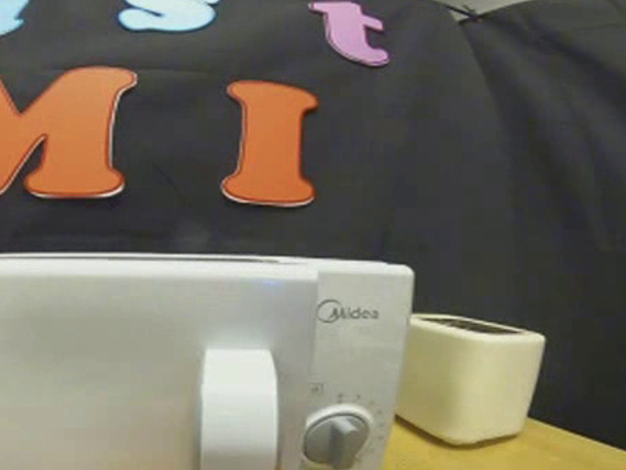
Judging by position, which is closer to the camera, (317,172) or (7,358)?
(7,358)

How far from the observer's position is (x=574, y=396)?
641 mm

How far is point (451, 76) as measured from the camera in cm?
105.2

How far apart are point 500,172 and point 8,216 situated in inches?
42.28

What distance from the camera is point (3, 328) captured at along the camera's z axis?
4.51 inches

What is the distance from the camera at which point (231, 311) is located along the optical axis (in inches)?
5.34

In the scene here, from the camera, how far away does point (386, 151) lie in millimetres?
917

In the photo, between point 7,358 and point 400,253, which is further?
point 400,253

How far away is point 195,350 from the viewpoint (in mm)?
132

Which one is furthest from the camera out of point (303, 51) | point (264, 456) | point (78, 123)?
point (303, 51)

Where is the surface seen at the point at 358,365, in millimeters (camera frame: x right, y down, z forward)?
(26, 76, 222)

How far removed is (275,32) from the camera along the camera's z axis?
2.799 ft

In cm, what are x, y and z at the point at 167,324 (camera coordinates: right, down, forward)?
(-4.5, 3.1, 13.0)

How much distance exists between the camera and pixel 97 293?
0.407ft

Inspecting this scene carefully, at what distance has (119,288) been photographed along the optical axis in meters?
0.13

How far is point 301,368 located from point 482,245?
937 millimetres

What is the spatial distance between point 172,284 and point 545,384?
2.625ft

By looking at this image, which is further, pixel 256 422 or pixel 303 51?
pixel 303 51

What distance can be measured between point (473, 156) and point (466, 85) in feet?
0.78

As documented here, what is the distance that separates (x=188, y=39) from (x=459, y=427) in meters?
0.84

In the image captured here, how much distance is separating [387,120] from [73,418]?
0.92m

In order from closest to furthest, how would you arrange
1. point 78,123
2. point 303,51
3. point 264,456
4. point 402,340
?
point 264,456
point 402,340
point 78,123
point 303,51

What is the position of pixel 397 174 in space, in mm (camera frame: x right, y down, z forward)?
(180, -147, 921)
